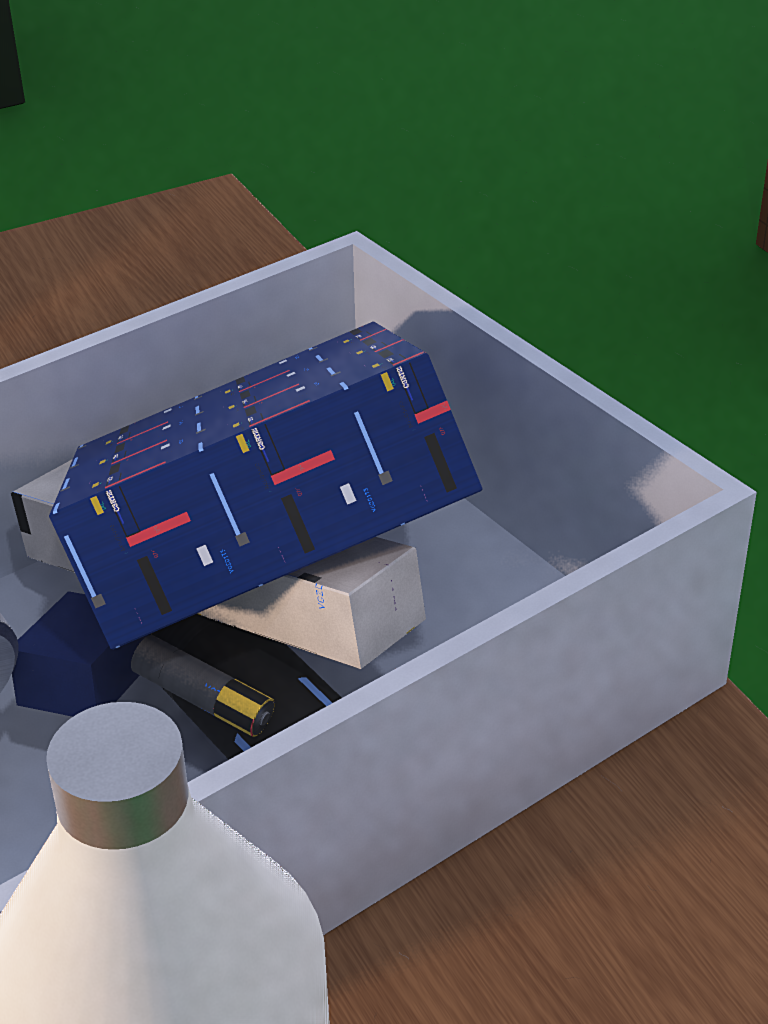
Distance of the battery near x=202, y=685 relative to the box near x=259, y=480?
9.8 centimeters

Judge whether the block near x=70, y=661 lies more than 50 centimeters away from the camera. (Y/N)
Y

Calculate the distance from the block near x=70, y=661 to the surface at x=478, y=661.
18.5 centimeters

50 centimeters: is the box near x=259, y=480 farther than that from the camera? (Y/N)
Y

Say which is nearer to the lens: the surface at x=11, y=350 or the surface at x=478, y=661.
the surface at x=478, y=661

